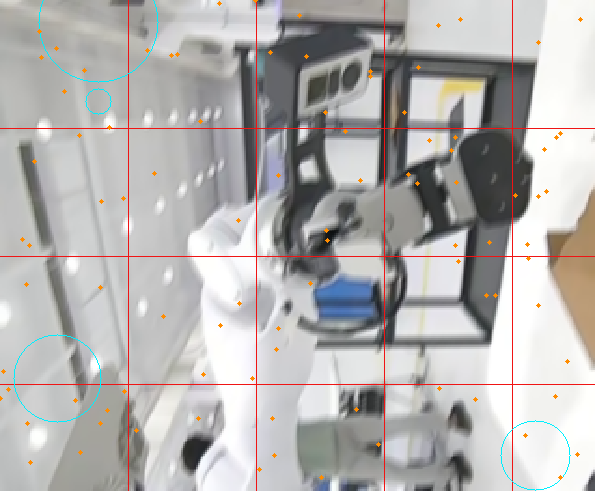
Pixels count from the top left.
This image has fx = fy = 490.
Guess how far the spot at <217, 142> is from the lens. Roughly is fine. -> 6.8 m
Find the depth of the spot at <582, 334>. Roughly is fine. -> 0.3 m
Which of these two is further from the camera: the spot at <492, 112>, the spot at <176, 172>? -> the spot at <176, 172>
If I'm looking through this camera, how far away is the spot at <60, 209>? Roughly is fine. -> 5.1 m
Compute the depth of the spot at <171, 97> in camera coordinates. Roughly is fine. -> 6.6 m
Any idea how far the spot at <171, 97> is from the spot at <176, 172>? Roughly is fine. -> 0.9 m
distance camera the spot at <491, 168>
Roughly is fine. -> 0.3 m
